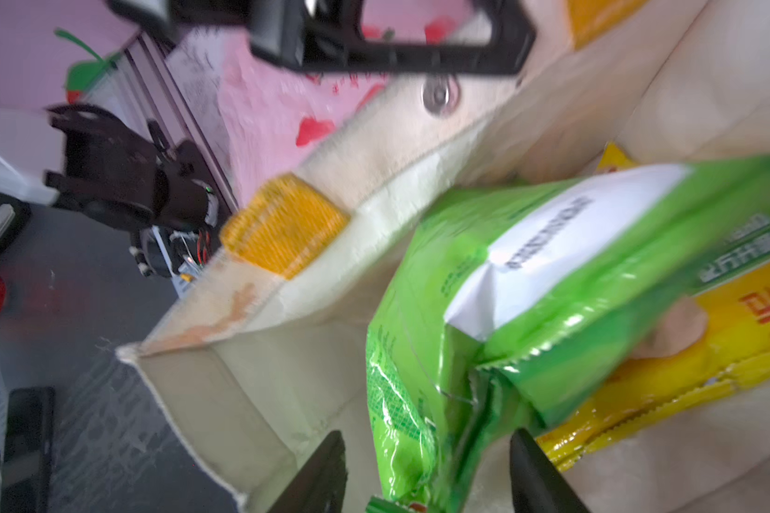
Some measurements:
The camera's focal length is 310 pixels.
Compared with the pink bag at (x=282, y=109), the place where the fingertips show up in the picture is lower.
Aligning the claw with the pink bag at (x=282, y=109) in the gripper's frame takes 18.0 cm to the left and 8.1 cm up.
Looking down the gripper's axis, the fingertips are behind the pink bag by 38.6 cm.
